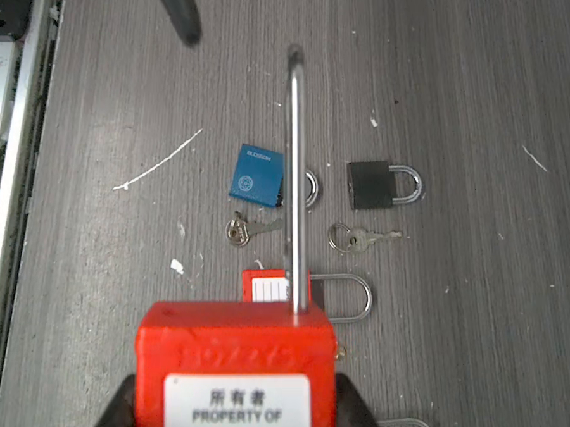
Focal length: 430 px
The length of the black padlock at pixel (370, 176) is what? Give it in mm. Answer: 56 millimeters
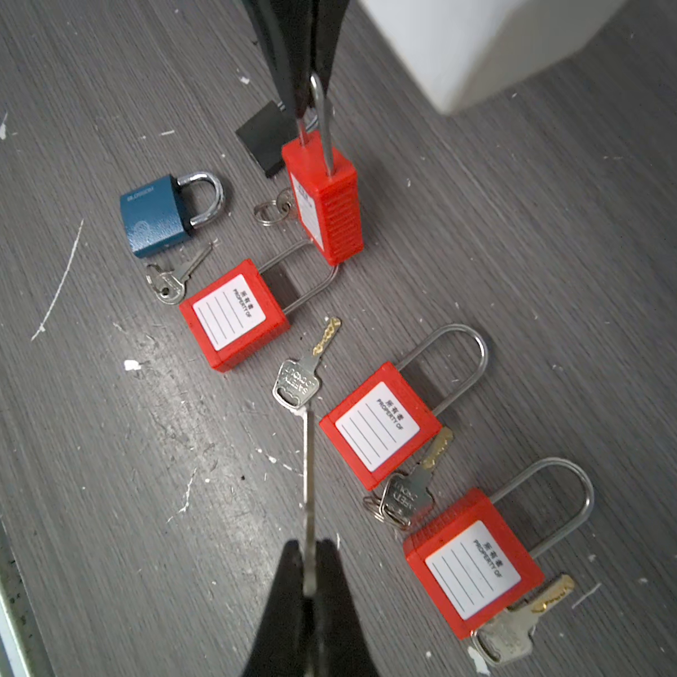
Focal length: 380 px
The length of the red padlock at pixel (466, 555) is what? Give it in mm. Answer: 90 millimeters
